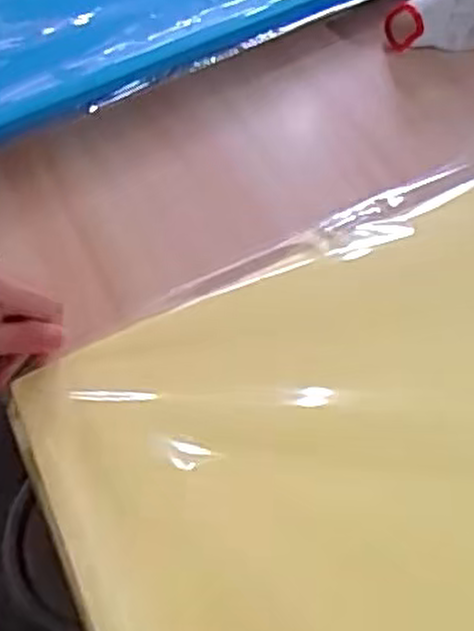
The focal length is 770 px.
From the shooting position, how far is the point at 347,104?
665 mm

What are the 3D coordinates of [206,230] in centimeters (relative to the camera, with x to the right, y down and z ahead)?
(-2.4, -6.7, 59.6)

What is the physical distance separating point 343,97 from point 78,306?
301mm

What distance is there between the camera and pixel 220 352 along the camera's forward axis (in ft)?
1.665

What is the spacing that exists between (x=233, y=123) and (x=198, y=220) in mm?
110

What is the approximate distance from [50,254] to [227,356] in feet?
0.555

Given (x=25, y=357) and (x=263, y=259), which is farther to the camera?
(x=263, y=259)

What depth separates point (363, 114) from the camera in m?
0.660

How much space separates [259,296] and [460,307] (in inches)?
5.34

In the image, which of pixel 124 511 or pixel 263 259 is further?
pixel 263 259

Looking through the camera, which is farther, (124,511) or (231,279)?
(231,279)

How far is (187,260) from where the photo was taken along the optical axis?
22.87 inches

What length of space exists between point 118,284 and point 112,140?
14.0cm

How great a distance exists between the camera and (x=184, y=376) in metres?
0.498

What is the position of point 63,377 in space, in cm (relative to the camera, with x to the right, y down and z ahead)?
(-10.7, 3.4, 50.2)

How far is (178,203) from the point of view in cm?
61.0

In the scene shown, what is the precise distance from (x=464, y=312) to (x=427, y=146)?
18.6 cm

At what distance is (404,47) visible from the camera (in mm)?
698

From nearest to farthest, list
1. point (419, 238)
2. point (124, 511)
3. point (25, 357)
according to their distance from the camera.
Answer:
point (124, 511) < point (25, 357) < point (419, 238)

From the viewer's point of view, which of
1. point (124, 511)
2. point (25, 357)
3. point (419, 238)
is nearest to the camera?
point (124, 511)

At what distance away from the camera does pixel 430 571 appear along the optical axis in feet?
1.411

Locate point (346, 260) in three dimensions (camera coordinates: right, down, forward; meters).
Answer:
(0.079, -0.041, 0.553)

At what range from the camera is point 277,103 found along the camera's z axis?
0.666 meters
